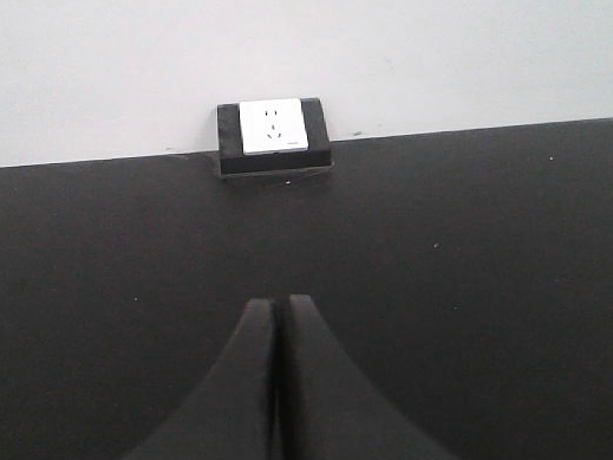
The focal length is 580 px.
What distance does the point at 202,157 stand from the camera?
31.79 inches

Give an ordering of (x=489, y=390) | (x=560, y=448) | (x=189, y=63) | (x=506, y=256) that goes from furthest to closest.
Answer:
(x=189, y=63), (x=506, y=256), (x=489, y=390), (x=560, y=448)

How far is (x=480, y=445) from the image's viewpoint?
0.388m

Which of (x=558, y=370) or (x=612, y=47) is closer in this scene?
(x=558, y=370)

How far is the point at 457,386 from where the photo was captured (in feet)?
1.417

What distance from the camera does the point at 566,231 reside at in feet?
2.018

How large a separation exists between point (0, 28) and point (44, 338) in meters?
0.435

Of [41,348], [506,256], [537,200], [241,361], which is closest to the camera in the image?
[241,361]

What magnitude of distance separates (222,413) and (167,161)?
29.62 inches

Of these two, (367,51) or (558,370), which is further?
(367,51)

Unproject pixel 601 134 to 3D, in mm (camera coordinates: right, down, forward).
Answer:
(416, -136, 842)

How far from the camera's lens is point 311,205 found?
26.56 inches

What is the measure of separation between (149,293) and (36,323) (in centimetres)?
9.7

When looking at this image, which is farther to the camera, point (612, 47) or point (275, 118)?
point (612, 47)

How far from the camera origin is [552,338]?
0.474m

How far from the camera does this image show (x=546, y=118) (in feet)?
2.920

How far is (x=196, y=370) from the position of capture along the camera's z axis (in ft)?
1.470

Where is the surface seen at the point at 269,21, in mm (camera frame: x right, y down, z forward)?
(-48, -273, 749)

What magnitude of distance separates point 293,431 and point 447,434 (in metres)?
0.332

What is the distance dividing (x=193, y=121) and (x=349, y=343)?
0.454 meters

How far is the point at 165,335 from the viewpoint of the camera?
484 mm

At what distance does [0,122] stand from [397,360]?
0.616 meters

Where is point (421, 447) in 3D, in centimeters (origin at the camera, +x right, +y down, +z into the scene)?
(1.3, 2.5, 7.1)
